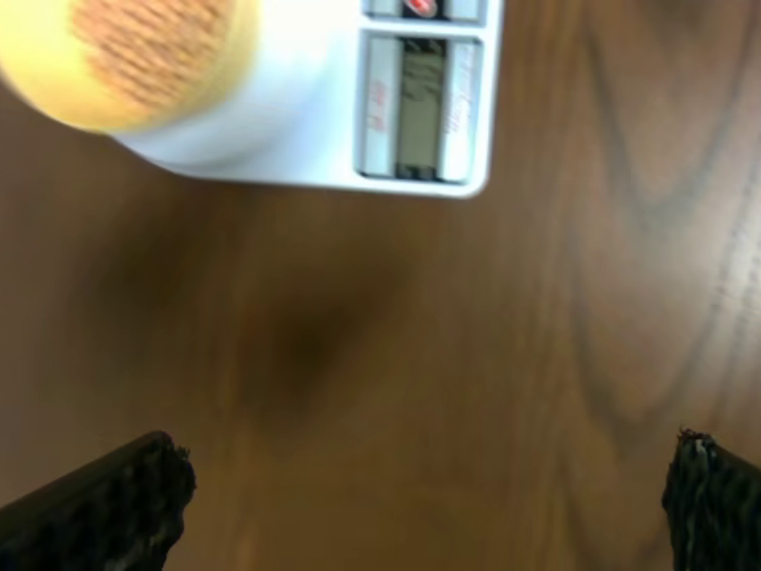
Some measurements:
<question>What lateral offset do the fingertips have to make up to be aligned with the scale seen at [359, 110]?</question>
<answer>For the scale seen at [359, 110]: 34mm to the left.</answer>
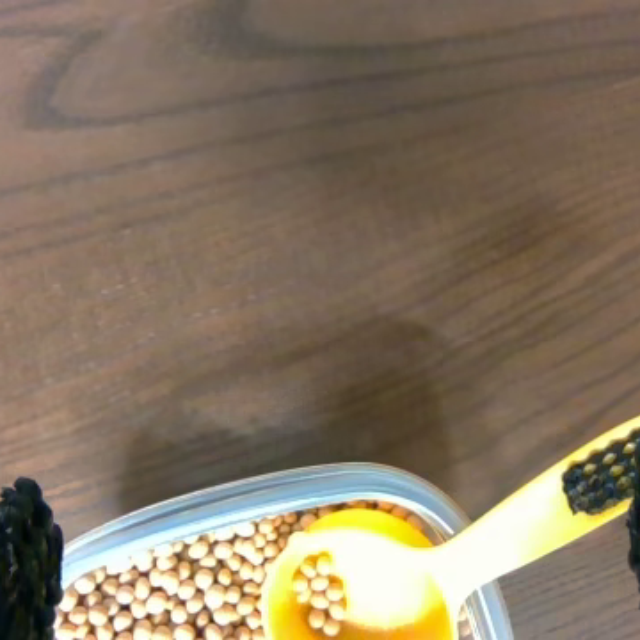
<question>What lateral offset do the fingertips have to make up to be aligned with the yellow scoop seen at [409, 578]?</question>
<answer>For the yellow scoop seen at [409, 578]: 27mm to the right.</answer>
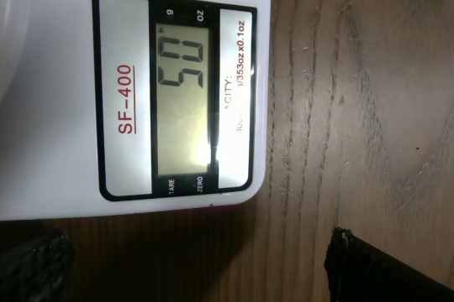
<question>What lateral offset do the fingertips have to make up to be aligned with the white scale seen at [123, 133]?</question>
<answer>For the white scale seen at [123, 133]: 26mm to the left.</answer>
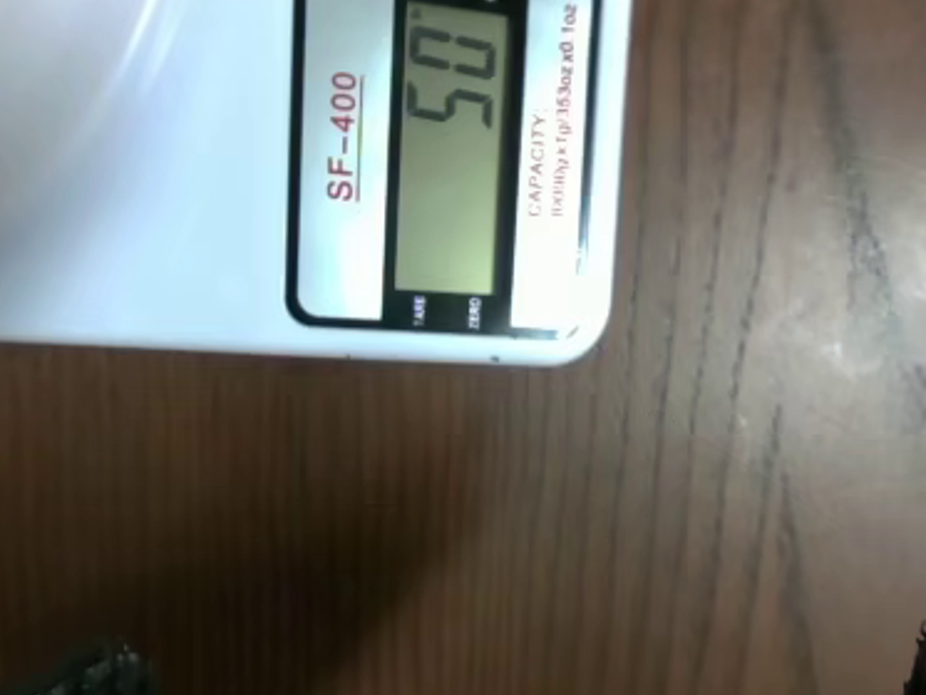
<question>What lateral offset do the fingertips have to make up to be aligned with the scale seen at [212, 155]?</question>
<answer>For the scale seen at [212, 155]: 55mm to the left.</answer>
